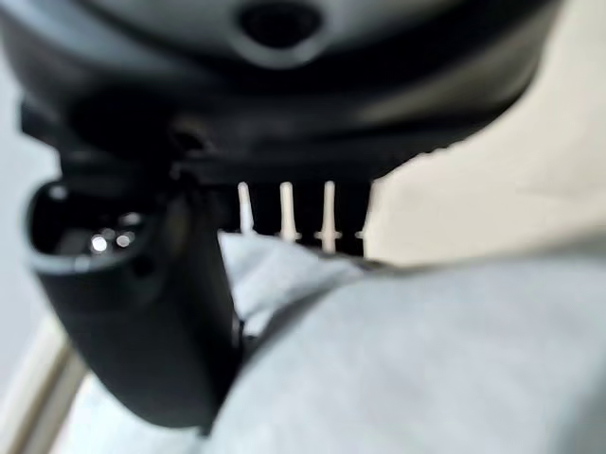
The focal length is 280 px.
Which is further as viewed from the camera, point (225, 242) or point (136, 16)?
point (225, 242)

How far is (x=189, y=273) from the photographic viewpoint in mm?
65

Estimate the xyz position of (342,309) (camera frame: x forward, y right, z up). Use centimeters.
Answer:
(9.5, 1.3, -2.4)

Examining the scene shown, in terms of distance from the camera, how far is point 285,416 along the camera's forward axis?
0.078 m

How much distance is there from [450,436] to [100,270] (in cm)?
8.5

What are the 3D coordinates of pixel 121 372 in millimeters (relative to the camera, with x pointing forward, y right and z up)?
(69, -44, -33)

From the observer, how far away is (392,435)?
2.75 inches

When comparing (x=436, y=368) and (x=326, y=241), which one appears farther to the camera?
(x=326, y=241)

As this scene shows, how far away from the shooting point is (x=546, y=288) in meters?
0.086

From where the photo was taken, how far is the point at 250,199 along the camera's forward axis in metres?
0.115

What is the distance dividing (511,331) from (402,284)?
0.032 metres

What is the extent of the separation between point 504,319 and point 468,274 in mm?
18

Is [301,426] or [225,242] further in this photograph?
[225,242]

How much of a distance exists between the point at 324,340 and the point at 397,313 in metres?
0.024

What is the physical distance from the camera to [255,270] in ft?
0.395

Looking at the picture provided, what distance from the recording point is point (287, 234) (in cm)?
13.3

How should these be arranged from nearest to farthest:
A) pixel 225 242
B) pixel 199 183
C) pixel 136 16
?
pixel 136 16 < pixel 199 183 < pixel 225 242

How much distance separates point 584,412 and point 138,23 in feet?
0.392

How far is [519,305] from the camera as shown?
3.31 inches

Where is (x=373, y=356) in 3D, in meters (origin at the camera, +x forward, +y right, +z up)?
(0.081, 0.020, -0.034)

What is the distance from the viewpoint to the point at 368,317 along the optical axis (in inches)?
3.56

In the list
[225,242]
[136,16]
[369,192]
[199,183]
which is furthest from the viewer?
[225,242]

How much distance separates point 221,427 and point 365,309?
5.7cm
